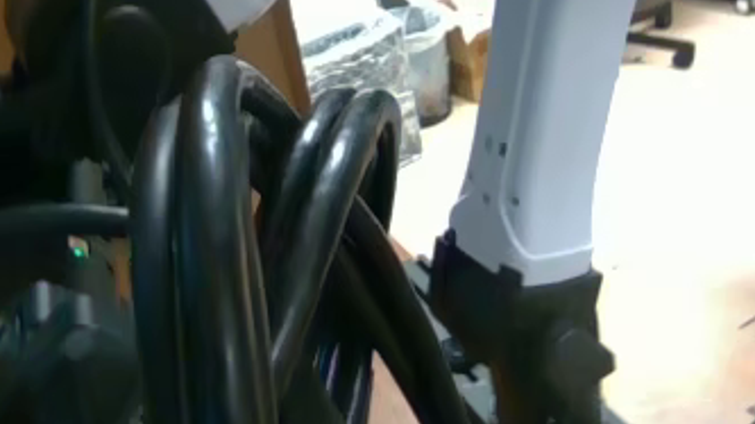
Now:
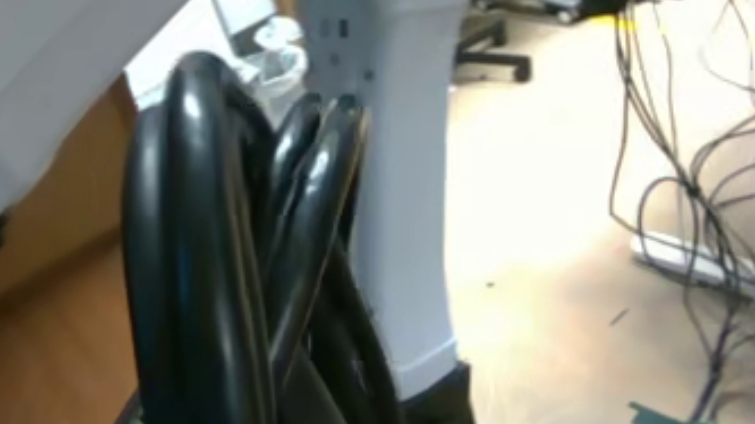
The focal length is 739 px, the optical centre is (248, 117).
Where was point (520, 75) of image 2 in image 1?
[680, 61]
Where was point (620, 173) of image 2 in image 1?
out of view
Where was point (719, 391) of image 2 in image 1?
out of view
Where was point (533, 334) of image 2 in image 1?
[654, 322]
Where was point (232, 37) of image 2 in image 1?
out of view
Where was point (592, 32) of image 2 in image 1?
out of view
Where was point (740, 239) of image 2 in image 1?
out of view
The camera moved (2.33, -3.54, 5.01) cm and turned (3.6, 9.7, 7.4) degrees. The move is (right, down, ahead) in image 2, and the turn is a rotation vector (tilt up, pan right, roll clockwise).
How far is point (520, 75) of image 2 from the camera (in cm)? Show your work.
In image 1: (680, 61)
Lens distortion: small
Corrected for the turn = (680, 61) rotated by (-3.6, -9.7, -7.4) degrees = (518, 67)
Disparity in y = 67 - 75 = -8 px, too small to triangulate
Estimated depth ~ 266.1 cm
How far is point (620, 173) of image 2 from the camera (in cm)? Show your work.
In image 1: out of view, so can't triangulate
Estimated depth ~ 200.5 cm
